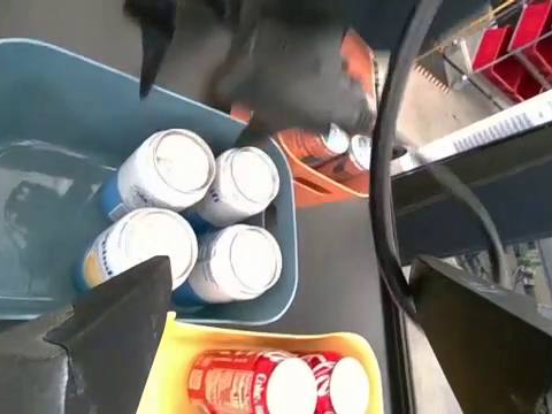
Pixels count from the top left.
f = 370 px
fingertip-to-blue bin at (8, 206) lateral offset: 0.222 m left
tool tip to the blue bin at (8, 206) along axis: 0.198 m
